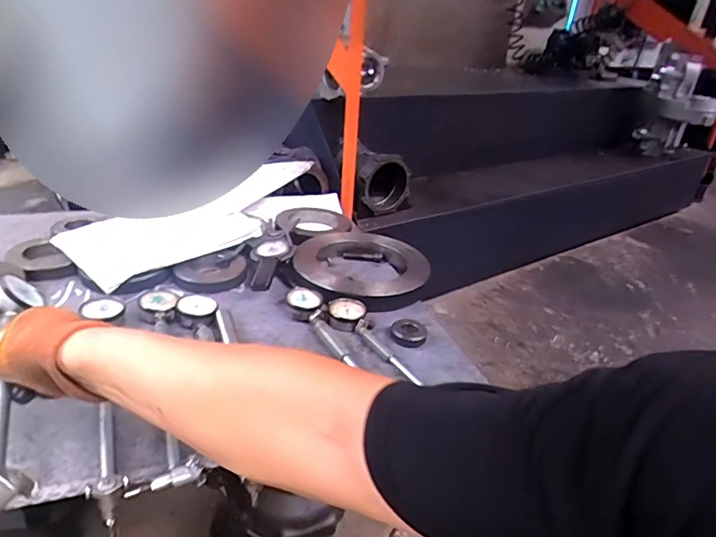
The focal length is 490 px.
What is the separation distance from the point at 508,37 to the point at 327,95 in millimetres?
1499

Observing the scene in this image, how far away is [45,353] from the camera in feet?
1.274

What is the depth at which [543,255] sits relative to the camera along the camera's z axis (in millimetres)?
2018

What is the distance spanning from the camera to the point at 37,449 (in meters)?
0.490

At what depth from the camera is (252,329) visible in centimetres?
69.7

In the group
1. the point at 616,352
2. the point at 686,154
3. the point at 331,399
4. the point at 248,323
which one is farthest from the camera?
the point at 686,154

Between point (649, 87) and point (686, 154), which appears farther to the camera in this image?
point (686, 154)

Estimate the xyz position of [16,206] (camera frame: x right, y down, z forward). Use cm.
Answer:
(-154.9, -28.4, 221.7)

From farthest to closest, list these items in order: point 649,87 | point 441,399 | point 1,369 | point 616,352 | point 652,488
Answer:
1. point 649,87
2. point 616,352
3. point 1,369
4. point 441,399
5. point 652,488

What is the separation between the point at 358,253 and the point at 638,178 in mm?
1751

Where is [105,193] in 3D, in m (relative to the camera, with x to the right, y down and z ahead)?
(-1.069, -0.316, 2.064)

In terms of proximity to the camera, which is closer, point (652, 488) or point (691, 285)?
point (652, 488)

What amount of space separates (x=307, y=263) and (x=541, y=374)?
85.8 centimetres

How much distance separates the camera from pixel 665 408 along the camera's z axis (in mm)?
180

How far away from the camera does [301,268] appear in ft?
2.707

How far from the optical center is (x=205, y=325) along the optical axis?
26.24 inches

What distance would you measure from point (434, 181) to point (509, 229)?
358mm

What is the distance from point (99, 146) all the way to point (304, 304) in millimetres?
1626

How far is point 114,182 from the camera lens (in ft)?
6.610

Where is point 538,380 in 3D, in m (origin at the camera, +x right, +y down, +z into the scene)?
(0.497, 0.307, 1.343)

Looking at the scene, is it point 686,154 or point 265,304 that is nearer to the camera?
point 265,304

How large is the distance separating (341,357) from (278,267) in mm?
254

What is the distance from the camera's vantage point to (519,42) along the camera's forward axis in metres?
2.543
